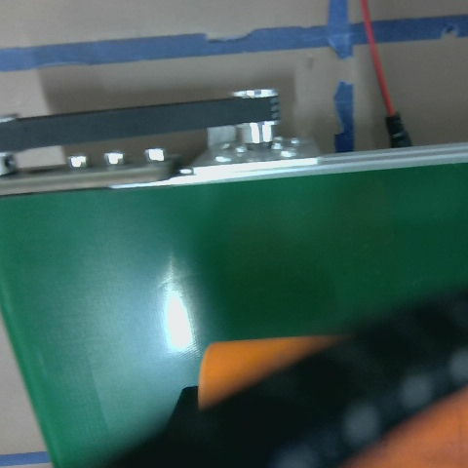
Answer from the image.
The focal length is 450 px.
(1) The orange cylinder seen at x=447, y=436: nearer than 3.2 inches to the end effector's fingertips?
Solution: Yes
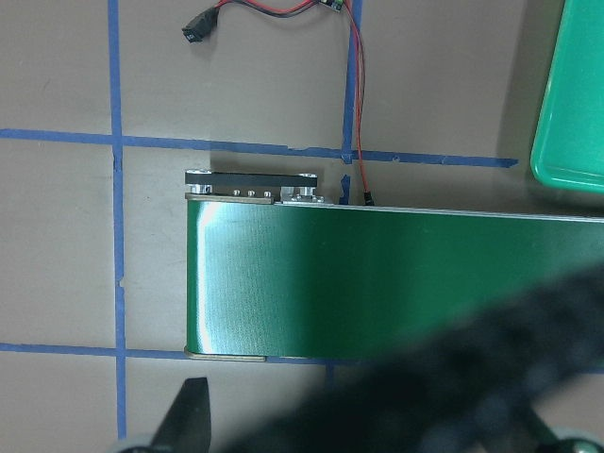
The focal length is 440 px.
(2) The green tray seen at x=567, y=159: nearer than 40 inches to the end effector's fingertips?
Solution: Yes
